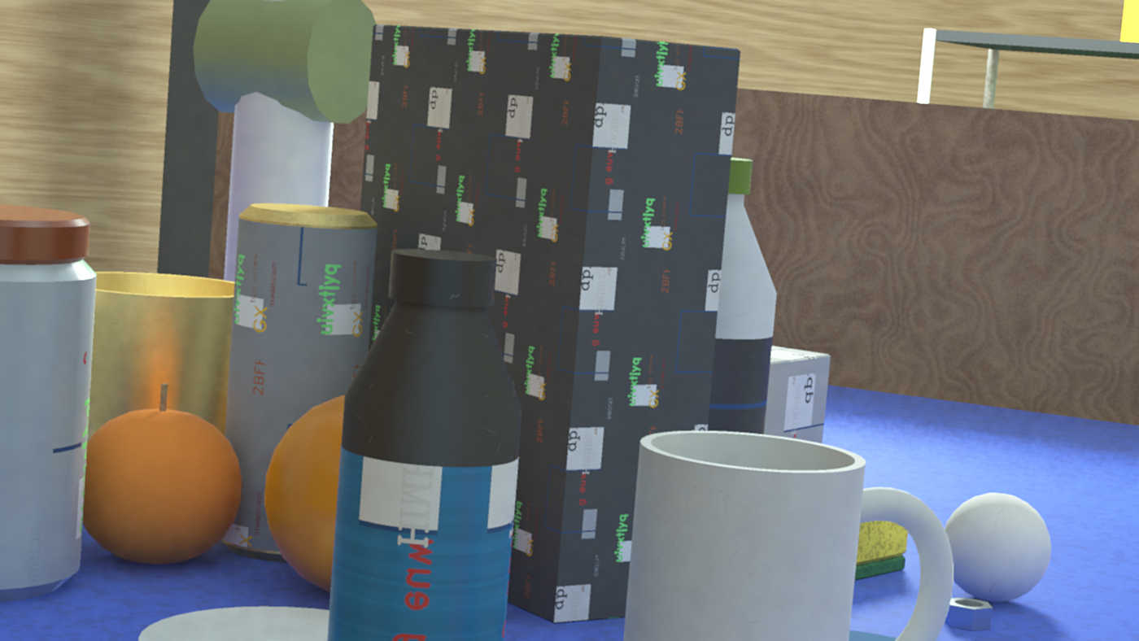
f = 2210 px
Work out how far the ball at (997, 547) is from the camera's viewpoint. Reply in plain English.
About 855 millimetres.
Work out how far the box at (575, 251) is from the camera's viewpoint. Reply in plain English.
About 772 millimetres.
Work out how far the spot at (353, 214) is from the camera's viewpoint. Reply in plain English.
About 844 millimetres.
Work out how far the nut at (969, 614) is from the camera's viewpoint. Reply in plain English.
About 823 millimetres.
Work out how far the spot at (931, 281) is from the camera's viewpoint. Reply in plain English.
About 1465 millimetres.
